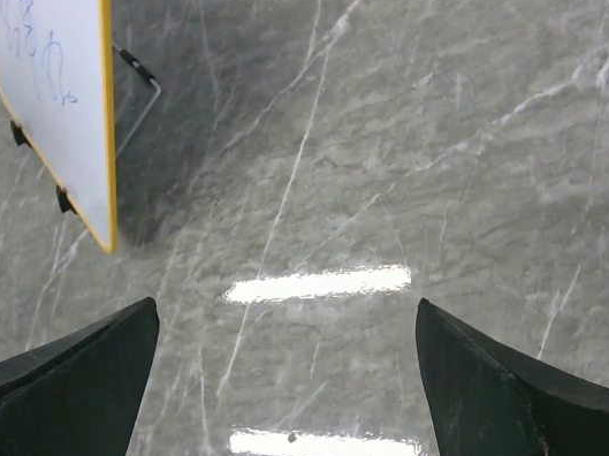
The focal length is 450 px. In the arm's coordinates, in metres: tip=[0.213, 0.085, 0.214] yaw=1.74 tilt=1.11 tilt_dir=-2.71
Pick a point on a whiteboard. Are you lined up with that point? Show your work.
Whiteboard: pixel (50, 31)
Where the gripper would land if it went straight down: (429, 326)
Gap right in the picture ≈ -0.275 m
Gap up in the picture ≈ 0.248 m
Picture right, in the arm's axes = (cos(yaw), sin(yaw)) = (cos(1.74), sin(1.74)) = (-0.168, 0.986)
Picture up, in the arm's axes = (-sin(yaw), cos(yaw)) = (-0.986, -0.168)
Move = gap right · picture right + gap up · picture up = -0.275 · (-0.168, 0.986) + 0.248 · (-0.986, -0.168) = (-0.198, -0.313) m
New position = tip + move = (0.213, 0.085) + (-0.198, -0.313) = (0.015, -0.228) m
Length of the move = √((-0.198)² + (-0.313)²) = 0.370 m
Lined up (within 0.02 m)? 0.370 ≥ 0.02, so no
